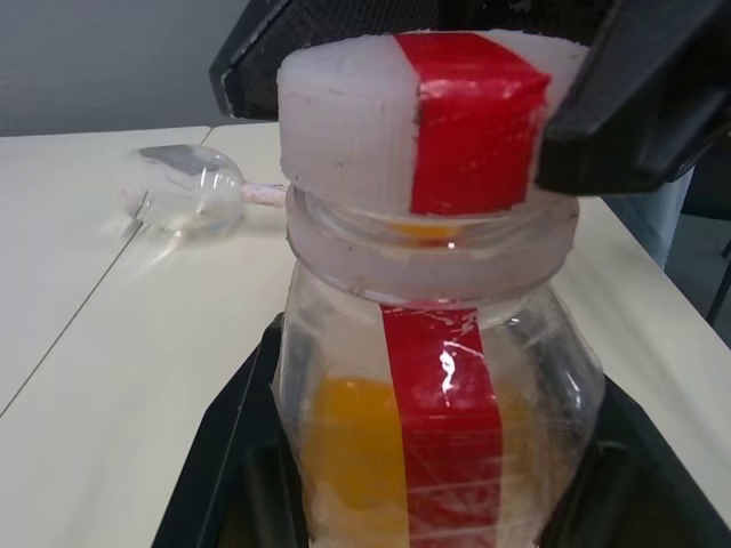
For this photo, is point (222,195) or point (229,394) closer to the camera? Point (229,394), it seems.
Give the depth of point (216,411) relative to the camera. Approximately 2.5 inches.
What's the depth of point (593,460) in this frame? It's about 2.4 inches away.
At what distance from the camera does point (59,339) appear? It's about 11.1 inches away.
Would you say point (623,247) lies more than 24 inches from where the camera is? Nope
